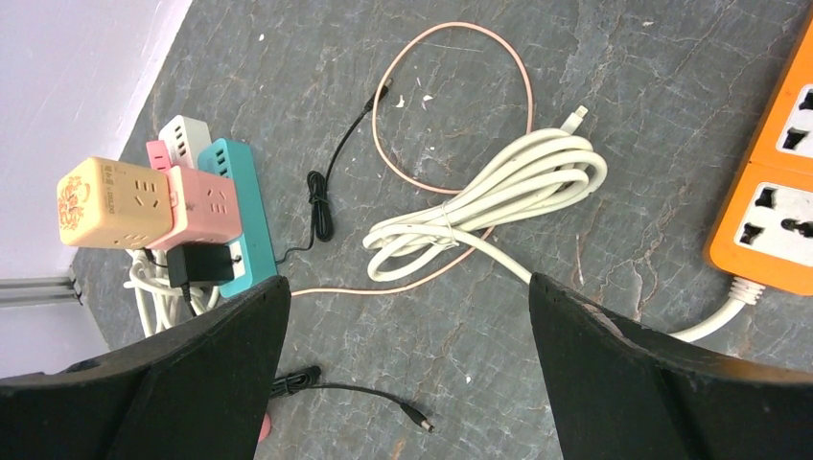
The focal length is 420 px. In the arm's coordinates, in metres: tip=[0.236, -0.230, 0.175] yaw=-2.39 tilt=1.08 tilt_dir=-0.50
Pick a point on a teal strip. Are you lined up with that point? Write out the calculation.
Teal strip: at (243, 206)
Where the gripper would land if lowered vertically: (527, 278)
Offset right in the picture ~ -0.265 m
Offset up in the picture ~ 0.071 m
Picture right, in the arm's axes = (cos(yaw), sin(yaw)) = (cos(-2.39), sin(-2.39)) = (-0.731, -0.683)
Picture up, in the arm's axes = (-sin(yaw), cos(yaw)) = (0.683, -0.731)
Move = offset right * picture right + offset up * picture up = -0.265 * (-0.731, -0.683) + 0.071 * (0.683, -0.731) = (0.242, 0.129) m
New position = tip + move = (0.236, -0.230) + (0.242, 0.129) = (0.478, -0.101) m
Distance to move = sqrt(0.242**2 + 0.129**2) = 0.274 m
Lined up (within 0.02 m)? 0.274 >= 0.02, so no
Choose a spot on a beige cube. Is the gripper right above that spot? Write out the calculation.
Beige cube: at (110, 202)
Where the gripper would land if lowered vertically: (527, 278)
Offset right in the picture ~ -0.263 m
Offset up in the picture ~ 0.057 m
Picture right, in the arm's axes = (cos(yaw), sin(yaw)) = (cos(-2.39), sin(-2.39)) = (-0.731, -0.683)
Picture up, in the arm's axes = (-sin(yaw), cos(yaw)) = (0.683, -0.731)
Move = offset right * picture right + offset up * picture up = -0.263 * (-0.731, -0.683) + 0.057 * (0.683, -0.731) = (0.231, 0.138) m
New position = tip + move = (0.236, -0.230) + (0.231, 0.138) = (0.467, -0.092) m
Distance to move = sqrt(0.231**2 + 0.138**2) = 0.269 m
Lined up (within 0.02 m)? 0.269 >= 0.02, so no
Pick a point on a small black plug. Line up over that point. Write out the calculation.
Small black plug: at (197, 264)
Where the gripper would land if lowered vertically: (527, 278)
Offset right in the picture ~ -0.274 m
Offset up in the picture ~ 0.013 m
Picture right, in the arm's axes = (cos(yaw), sin(yaw)) = (cos(-2.39), sin(-2.39)) = (-0.731, -0.683)
Picture up, in the arm's axes = (-sin(yaw), cos(yaw)) = (0.683, -0.731)
Move = offset right * picture right + offset up * picture up = -0.274 * (-0.731, -0.683) + 0.013 * (0.683, -0.731) = (0.209, 0.178) m
New position = tip + move = (0.236, -0.230) + (0.209, 0.178) = (0.445, -0.052) m
Distance to move = sqrt(0.209**2 + 0.178**2) = 0.275 m
Lined up to begin with (within 0.02 m)? 0.275 >= 0.02, so no
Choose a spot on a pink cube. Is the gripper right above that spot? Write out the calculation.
Pink cube: at (205, 206)
Where the gripper would land if lowered vertically: (527, 278)
Offset right in the picture ~ -0.258 m
Offset up in the picture ~ 0.063 m
Picture right, in the arm's axes = (cos(yaw), sin(yaw)) = (cos(-2.39), sin(-2.39)) = (-0.731, -0.683)
Picture up, in the arm's axes = (-sin(yaw), cos(yaw)) = (0.683, -0.731)
Move = offset right * picture right + offset up * picture up = -0.258 * (-0.731, -0.683) + 0.063 * (0.683, -0.731) = (0.232, 0.130) m
New position = tip + move = (0.236, -0.230) + (0.232, 0.130) = (0.468, -0.100) m
Distance to move = sqrt(0.232**2 + 0.130**2) = 0.266 m
Lined up (within 0.02 m)? 0.266 >= 0.02, so no
